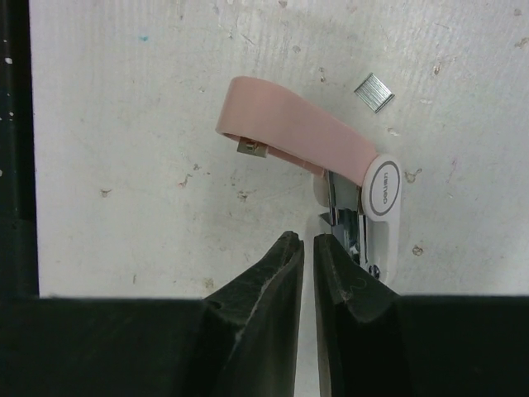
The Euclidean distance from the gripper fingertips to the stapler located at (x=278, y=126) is 2.6 inches.
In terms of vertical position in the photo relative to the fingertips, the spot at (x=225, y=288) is further down.
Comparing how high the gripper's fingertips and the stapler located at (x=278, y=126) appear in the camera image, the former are lower.
